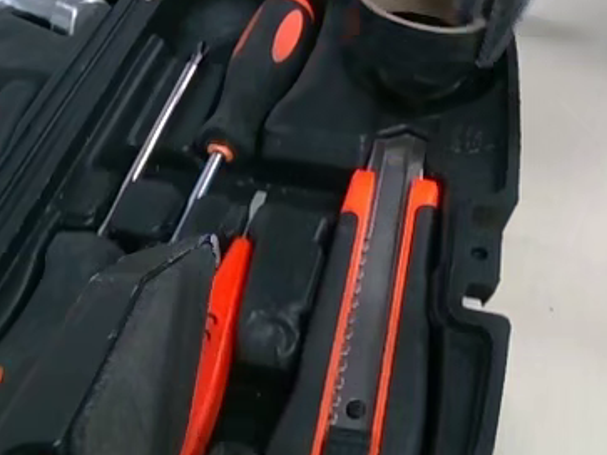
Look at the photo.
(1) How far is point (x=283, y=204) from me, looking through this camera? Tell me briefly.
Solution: 20.3 centimetres.
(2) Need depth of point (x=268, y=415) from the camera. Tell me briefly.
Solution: Around 16.7 centimetres.
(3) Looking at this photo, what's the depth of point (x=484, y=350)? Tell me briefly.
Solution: 16.6 centimetres.
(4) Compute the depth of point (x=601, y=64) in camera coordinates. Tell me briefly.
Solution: Approximately 25.8 centimetres.
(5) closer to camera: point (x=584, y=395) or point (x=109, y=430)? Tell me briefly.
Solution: Point (x=109, y=430), it seems.
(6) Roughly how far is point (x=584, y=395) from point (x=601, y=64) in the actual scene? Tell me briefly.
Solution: About 14.7 centimetres apart.
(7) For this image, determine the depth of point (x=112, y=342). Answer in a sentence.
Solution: I'd say 7.0 centimetres.
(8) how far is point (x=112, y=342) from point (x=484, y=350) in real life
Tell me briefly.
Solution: 11.8 centimetres
